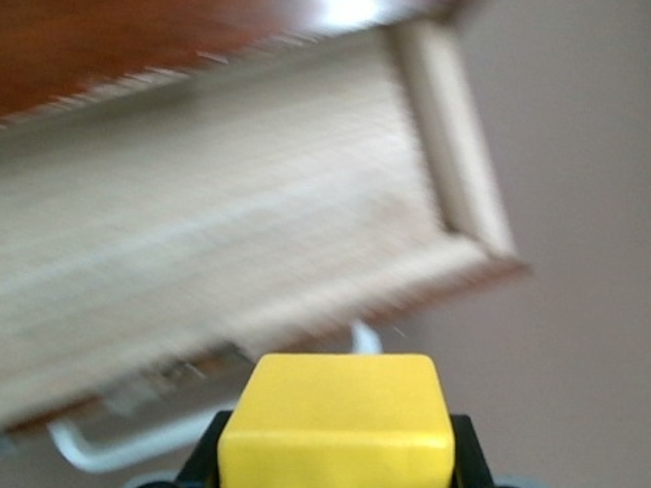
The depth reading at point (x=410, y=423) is 13.6 cm.
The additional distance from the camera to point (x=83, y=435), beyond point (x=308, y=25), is 6.6 cm.
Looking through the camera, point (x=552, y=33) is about 47.5 cm away.
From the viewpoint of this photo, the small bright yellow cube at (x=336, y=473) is 13.2 cm away.
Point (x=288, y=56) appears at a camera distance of 34.1 cm.
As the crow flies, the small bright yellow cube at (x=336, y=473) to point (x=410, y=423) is 2.0 cm.
